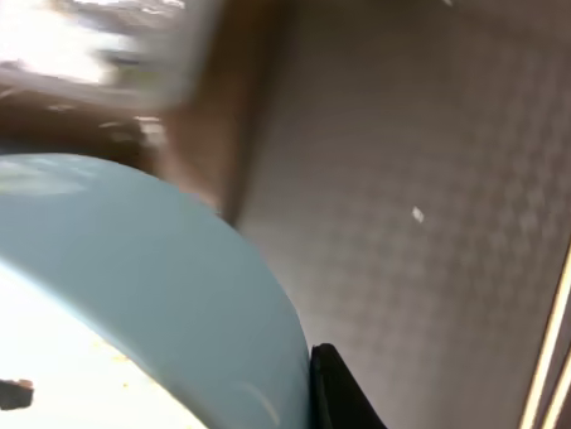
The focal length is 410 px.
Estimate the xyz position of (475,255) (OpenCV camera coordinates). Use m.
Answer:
(0.134, 0.029, 0.282)

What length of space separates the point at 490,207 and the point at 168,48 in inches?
9.27

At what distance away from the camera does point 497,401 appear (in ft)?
0.992

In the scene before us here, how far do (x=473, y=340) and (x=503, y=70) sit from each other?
0.190 m

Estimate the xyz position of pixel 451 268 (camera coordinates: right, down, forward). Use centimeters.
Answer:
(11.7, 3.8, 28.3)

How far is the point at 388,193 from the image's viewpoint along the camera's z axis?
0.273 meters

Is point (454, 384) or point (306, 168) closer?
point (306, 168)

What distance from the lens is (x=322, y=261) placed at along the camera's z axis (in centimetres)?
27.9

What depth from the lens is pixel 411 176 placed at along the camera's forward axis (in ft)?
0.890

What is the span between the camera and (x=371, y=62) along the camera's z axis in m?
0.259

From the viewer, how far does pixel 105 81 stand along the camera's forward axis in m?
0.256

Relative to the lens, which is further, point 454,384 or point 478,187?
point 454,384

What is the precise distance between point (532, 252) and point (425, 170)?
10.1 cm

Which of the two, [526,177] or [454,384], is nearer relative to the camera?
[526,177]

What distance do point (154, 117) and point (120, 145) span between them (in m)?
0.028

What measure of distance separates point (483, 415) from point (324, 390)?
303 millimetres

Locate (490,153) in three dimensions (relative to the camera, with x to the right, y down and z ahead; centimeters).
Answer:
(13.9, -4.1, 27.1)

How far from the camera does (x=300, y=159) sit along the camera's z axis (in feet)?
0.877

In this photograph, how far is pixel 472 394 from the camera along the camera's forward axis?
0.985ft

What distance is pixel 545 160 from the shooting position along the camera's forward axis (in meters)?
0.273

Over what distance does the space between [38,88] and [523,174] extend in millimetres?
320
